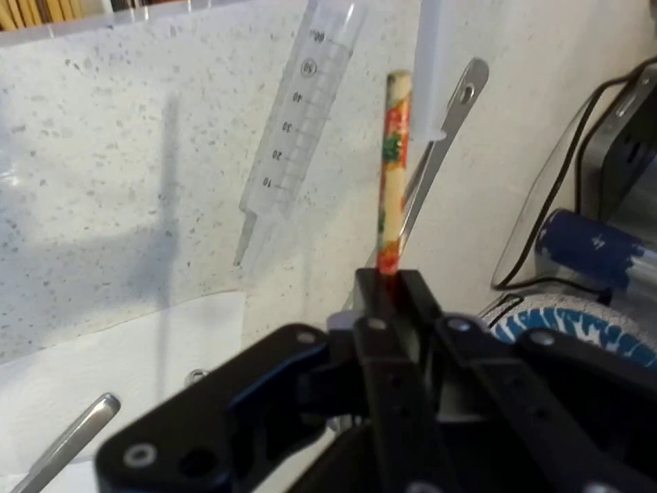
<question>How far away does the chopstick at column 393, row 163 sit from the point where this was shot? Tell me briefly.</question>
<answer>The depth is 0.157 meters.</answer>
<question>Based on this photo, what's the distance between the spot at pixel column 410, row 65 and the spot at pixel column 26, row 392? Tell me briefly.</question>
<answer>About 0.332 meters apart.</answer>
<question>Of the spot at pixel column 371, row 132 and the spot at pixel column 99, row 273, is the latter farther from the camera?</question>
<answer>No</answer>
